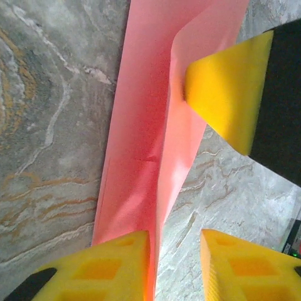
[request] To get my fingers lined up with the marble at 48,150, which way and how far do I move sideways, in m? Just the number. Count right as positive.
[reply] -0.038
